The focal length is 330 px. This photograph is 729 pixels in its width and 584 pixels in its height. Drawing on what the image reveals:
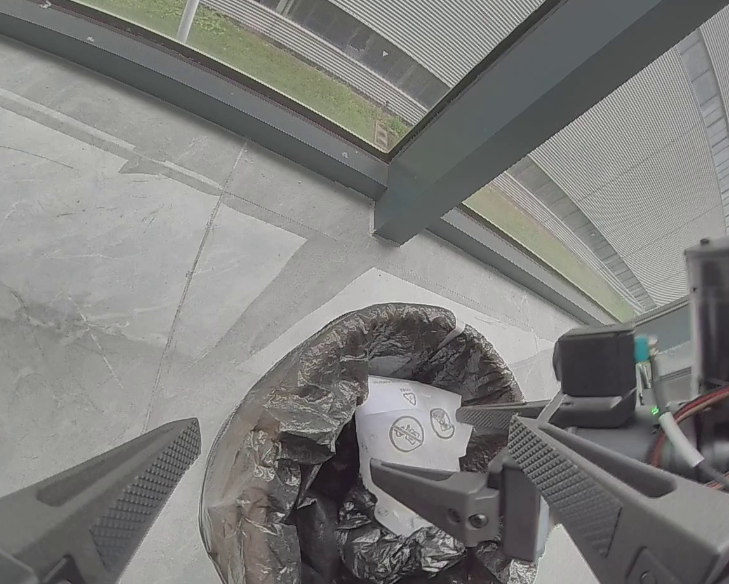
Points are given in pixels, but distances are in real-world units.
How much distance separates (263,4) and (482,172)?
0.41 m

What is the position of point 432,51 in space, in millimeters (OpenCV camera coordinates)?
(108, -364, 422)

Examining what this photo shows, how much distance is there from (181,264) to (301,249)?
0.18m

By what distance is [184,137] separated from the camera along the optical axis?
0.43 m

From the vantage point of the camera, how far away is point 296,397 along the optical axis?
0.14m

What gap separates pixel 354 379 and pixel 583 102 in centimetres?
42.2

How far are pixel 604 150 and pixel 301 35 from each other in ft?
2.01

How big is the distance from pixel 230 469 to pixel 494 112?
47.8 cm

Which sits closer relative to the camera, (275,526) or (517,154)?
(275,526)

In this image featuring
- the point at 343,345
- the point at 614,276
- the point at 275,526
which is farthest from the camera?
the point at 614,276

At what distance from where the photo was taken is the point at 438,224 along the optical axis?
2.189ft

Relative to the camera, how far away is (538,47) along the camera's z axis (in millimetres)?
336

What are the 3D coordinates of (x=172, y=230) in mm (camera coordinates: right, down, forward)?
(-245, -75, 377)

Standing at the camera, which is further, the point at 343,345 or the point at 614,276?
the point at 614,276

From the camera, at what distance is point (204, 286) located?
38.0 centimetres

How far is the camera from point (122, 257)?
328 mm

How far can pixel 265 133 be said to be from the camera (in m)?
0.48

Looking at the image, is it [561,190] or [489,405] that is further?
[561,190]

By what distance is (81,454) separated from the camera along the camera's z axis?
0.24 meters

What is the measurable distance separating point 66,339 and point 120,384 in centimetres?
7.5

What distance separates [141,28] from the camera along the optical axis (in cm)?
35.8

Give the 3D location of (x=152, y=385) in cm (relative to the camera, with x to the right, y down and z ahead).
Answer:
(-22.1, 10.3, 30.5)

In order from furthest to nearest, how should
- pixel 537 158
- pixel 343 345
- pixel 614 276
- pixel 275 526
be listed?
1. pixel 614 276
2. pixel 537 158
3. pixel 343 345
4. pixel 275 526
